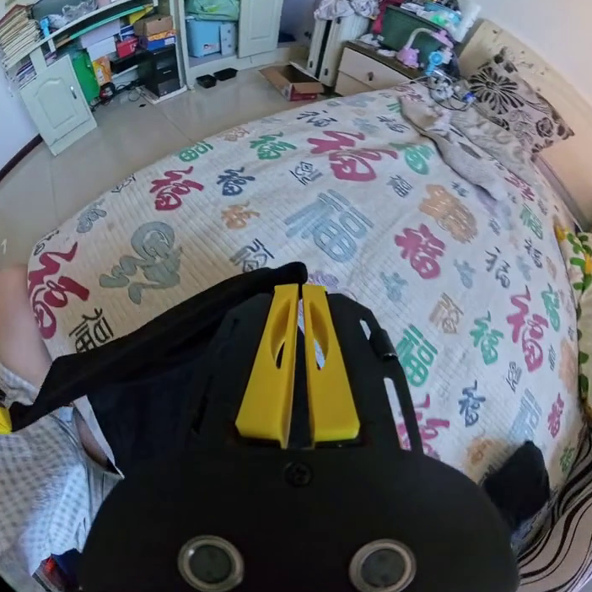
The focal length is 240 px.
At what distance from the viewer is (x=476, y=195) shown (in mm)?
647

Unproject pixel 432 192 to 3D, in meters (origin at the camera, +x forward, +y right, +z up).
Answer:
(0.603, 0.411, 0.312)

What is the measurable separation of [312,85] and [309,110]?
1165 millimetres

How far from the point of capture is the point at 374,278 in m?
0.473

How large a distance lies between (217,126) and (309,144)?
3.861ft

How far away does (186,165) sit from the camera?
0.520 meters

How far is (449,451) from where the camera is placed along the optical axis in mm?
367

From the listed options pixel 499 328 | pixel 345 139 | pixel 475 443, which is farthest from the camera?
pixel 345 139

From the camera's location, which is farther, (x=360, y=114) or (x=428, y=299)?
(x=360, y=114)

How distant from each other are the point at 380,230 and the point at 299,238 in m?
0.196

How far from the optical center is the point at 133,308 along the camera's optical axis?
15.66 inches

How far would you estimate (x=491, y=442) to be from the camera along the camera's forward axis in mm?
377

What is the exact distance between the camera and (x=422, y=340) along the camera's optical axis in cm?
44.1

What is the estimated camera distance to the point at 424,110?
2.462 feet

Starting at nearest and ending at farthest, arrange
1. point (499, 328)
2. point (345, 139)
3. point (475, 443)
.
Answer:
point (475, 443)
point (499, 328)
point (345, 139)

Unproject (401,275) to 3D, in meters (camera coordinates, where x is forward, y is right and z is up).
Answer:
(0.485, 0.232, 0.045)

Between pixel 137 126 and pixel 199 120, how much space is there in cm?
51.0

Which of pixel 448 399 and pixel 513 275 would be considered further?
pixel 513 275

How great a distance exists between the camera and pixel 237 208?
48.8 cm

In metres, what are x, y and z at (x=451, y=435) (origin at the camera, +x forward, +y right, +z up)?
(0.378, 0.322, -0.293)

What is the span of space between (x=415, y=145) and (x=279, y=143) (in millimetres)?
477

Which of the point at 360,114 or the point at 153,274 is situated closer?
the point at 153,274

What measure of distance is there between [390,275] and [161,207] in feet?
1.760
